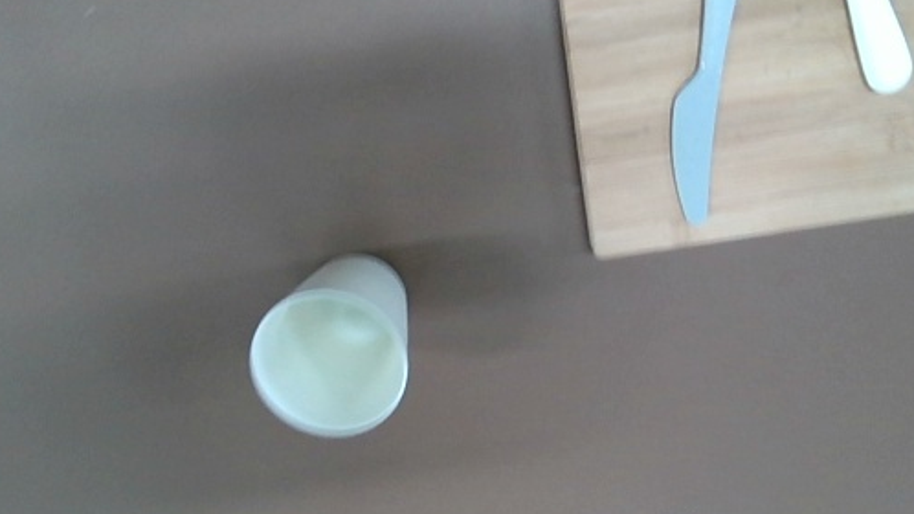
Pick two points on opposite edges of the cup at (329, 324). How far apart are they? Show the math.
Actual size ≈ 9.0 cm
Opposite edges: (329, 263), (329, 435)
Size in the image = 435 − 263 = 172 px
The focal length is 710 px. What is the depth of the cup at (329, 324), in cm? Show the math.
Depth = focal length × actual size ÷ size in the image = 710 × 9.0 ÷ 172 = 37.2 cm
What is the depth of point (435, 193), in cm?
39.6
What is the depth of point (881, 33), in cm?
35.7
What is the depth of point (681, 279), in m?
0.42
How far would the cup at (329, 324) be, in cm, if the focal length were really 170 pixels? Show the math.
Depth = focal length × actual size ÷ size in the image = 170 × 9.0 ÷ 172 = 8.9 cm
